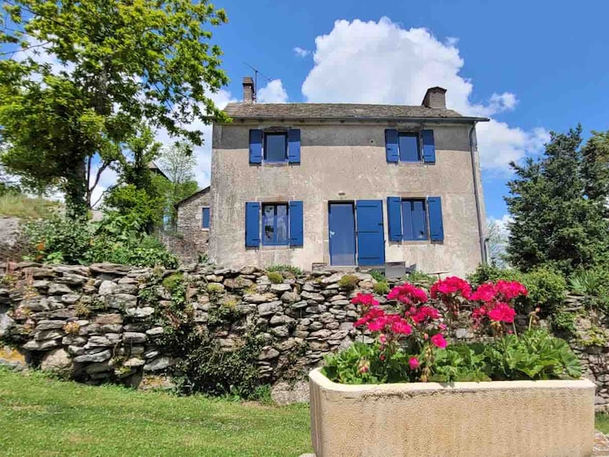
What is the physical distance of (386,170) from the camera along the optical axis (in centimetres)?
1268

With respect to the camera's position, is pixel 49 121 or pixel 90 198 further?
pixel 90 198

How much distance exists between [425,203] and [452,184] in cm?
126

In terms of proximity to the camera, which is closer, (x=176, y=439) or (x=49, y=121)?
(x=176, y=439)

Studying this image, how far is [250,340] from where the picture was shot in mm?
7220

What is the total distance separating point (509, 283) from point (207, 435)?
4139 millimetres

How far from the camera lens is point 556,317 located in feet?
25.3

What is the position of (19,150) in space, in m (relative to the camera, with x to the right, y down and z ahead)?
(-12.39, -3.44, 16.23)

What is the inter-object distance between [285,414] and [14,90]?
13.6 metres

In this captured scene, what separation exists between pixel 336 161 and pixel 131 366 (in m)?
8.95

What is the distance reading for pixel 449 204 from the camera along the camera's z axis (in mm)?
12369

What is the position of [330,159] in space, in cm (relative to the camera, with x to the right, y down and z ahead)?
(101, -252, 1272)

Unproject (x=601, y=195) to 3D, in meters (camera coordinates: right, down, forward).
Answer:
(11.61, -1.31, 12.89)

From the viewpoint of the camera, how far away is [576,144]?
12.7 metres

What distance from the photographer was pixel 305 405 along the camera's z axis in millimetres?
7014

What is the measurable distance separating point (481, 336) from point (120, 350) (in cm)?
629

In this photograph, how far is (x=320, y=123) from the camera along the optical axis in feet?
42.5

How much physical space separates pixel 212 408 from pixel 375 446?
4291mm

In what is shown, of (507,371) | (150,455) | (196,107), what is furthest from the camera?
(196,107)

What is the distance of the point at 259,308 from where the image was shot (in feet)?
24.4

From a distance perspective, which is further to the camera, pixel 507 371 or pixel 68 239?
pixel 68 239

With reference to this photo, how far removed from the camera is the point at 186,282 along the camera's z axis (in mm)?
7266

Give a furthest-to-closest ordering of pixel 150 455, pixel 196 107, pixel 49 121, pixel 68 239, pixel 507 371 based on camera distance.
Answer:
1. pixel 196 107
2. pixel 49 121
3. pixel 68 239
4. pixel 150 455
5. pixel 507 371
